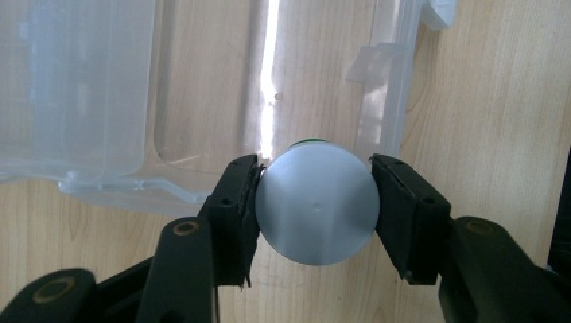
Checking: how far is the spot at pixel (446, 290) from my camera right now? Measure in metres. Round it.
approximately 0.07 metres
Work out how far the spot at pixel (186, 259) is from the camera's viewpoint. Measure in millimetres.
approximately 59 millimetres
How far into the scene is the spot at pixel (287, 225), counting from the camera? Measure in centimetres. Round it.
approximately 9 centimetres
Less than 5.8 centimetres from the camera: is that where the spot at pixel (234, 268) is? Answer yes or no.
no
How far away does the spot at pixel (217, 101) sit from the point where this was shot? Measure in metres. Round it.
approximately 0.25 metres
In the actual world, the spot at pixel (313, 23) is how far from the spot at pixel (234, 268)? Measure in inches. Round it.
approximately 8 inches
